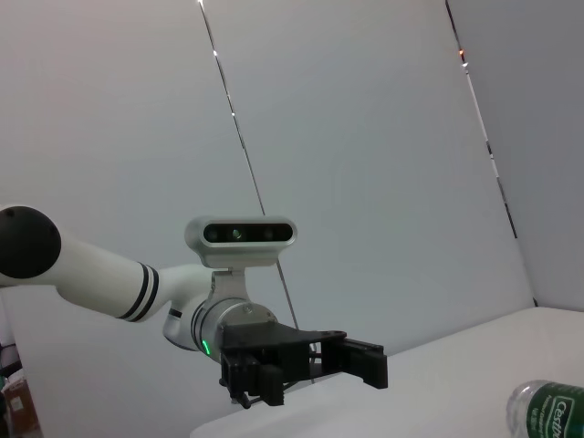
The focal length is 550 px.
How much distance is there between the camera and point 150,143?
0.85 m

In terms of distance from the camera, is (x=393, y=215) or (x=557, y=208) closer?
(x=557, y=208)

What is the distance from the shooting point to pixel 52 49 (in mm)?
829

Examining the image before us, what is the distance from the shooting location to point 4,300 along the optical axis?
78.4cm

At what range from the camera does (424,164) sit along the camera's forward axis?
0.93 metres

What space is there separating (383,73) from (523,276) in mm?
418

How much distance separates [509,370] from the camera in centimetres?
69.5

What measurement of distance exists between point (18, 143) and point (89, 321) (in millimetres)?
279

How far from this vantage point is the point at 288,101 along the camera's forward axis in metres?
0.90

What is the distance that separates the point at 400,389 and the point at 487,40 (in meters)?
0.54

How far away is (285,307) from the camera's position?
2.917 feet

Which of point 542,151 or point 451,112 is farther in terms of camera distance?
point 451,112

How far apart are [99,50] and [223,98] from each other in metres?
0.20

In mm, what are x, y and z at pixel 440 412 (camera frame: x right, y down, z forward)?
(159, 216, 624)

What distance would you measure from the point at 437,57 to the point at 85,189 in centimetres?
60.6

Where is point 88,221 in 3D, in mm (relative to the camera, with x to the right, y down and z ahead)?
(-312, 1, 826)

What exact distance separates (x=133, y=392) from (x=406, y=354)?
426 mm

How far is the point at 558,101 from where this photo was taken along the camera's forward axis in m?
0.75

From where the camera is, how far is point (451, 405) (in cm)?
63.6

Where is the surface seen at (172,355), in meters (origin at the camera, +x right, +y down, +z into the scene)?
(-0.191, 0.206, 0.847)

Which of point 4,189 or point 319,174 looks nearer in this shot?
point 4,189
